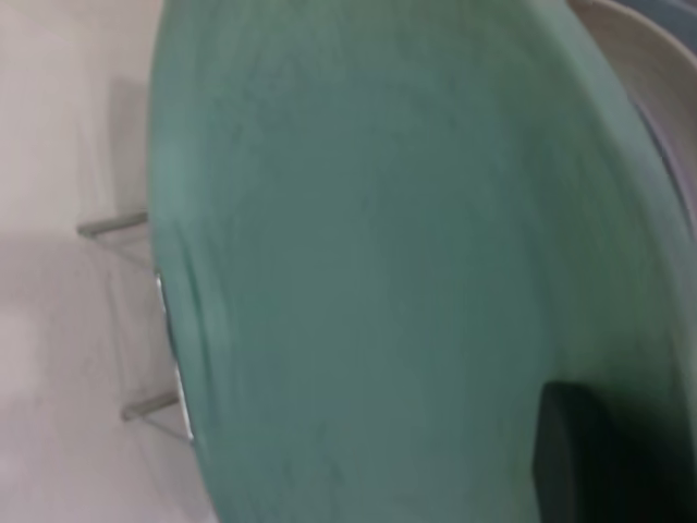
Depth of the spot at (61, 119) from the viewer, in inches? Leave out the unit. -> 11.6
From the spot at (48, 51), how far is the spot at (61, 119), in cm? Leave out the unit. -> 2.9
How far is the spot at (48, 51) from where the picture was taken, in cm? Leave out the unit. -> 29.2
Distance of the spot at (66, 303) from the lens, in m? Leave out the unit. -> 0.299
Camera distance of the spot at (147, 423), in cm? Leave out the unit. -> 31.8
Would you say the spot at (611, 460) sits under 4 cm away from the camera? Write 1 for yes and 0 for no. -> 0
